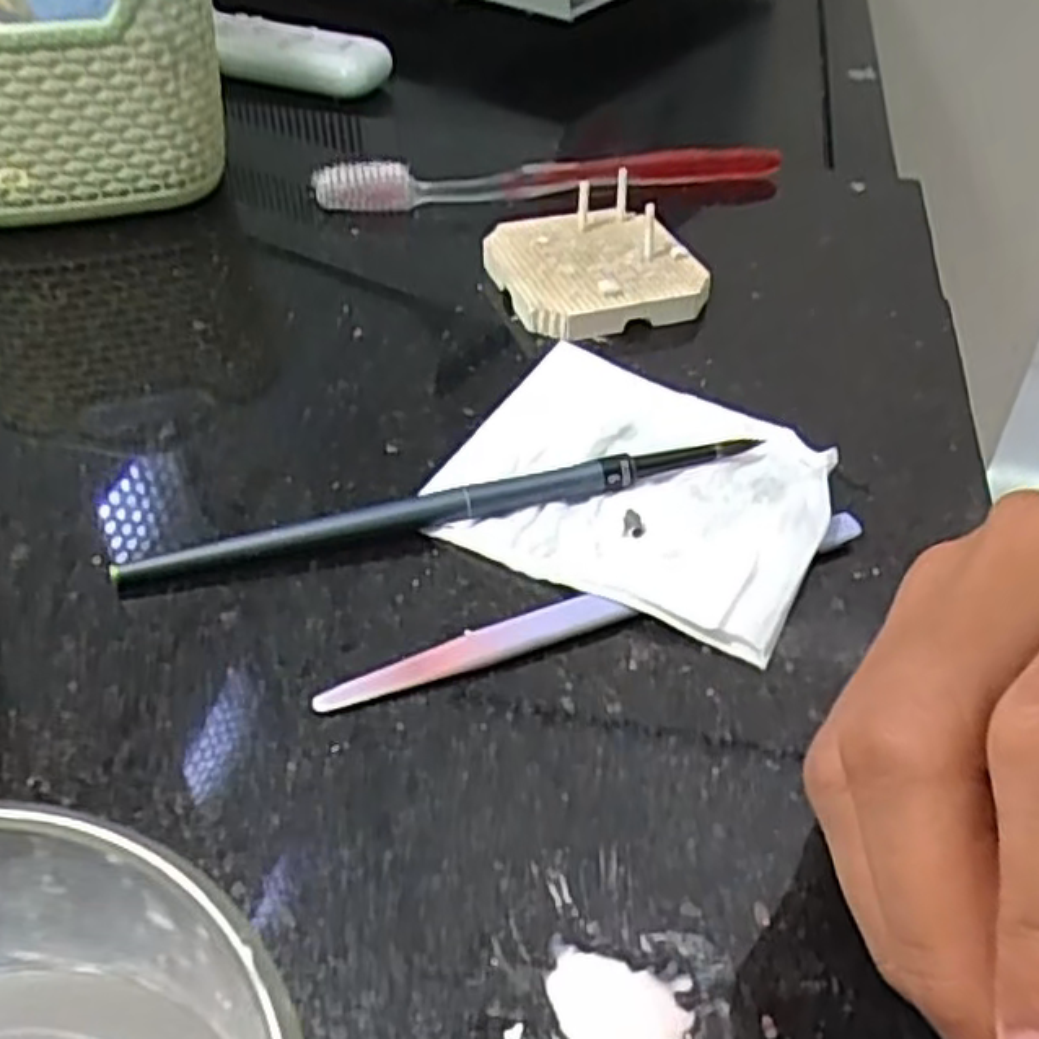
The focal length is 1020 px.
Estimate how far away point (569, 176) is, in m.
0.396
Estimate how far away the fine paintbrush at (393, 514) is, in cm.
26.0
